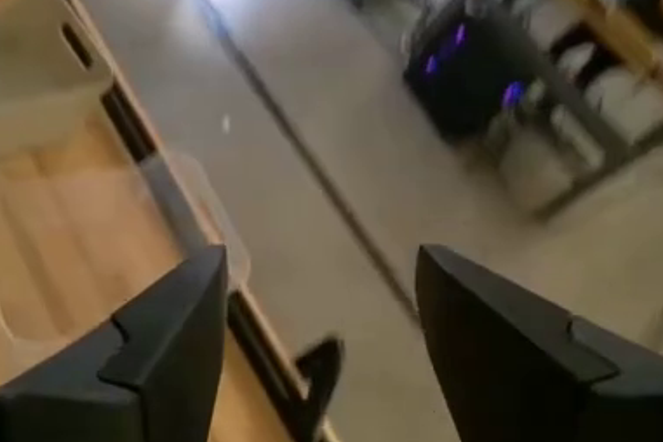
[request] if the hand moves 63 cm straight ahead, does it still fall short of the black frame rail at (294, 409)
[reply] no
